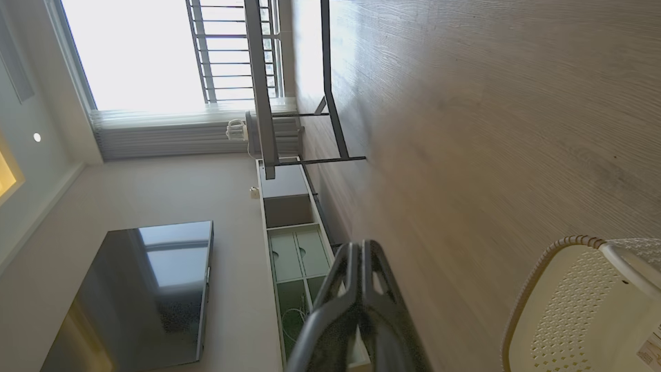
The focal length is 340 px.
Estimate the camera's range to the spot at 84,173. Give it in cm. 331
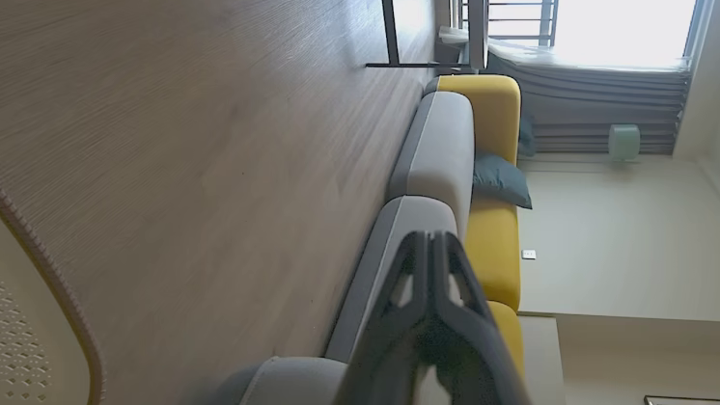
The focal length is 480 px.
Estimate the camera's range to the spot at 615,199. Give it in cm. 307
